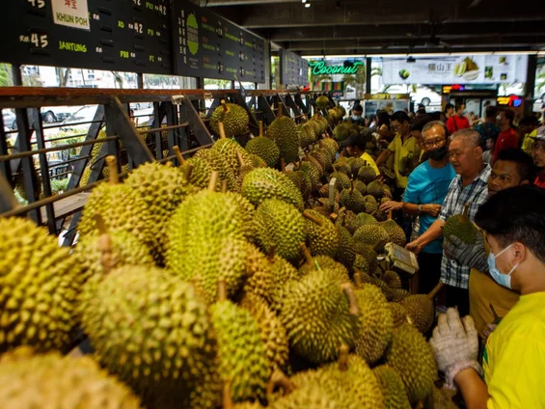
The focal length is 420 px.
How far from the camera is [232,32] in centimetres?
959

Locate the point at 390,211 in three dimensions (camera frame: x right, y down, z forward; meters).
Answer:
(1.48, 0.09, 5.23)

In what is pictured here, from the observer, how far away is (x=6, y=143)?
1.73 m

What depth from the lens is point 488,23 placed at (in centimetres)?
1469

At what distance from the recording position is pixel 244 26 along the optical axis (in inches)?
478

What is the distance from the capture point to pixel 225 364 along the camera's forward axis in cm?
122

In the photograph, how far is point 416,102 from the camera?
28.8 meters

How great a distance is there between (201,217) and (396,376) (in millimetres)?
1032

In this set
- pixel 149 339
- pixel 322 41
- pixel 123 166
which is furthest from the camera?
pixel 322 41

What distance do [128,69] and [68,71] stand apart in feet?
5.14

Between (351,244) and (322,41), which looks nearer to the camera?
(351,244)

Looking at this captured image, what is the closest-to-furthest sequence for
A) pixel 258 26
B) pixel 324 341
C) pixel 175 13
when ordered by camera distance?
1. pixel 324 341
2. pixel 175 13
3. pixel 258 26

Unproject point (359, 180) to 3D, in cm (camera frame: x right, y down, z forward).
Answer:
(128, -35, 617)

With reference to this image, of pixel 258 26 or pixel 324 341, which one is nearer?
pixel 324 341

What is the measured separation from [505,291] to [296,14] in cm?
1074

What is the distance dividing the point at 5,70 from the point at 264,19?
7.32 metres

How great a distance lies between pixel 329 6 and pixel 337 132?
5.92m

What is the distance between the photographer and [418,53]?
22.0 metres

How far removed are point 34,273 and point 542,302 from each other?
189cm

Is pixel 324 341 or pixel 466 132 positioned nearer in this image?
pixel 324 341

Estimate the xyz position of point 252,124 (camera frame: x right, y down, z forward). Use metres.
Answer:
(-0.19, -0.76, 4.06)

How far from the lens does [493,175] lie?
140 inches

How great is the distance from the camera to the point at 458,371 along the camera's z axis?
6.71ft
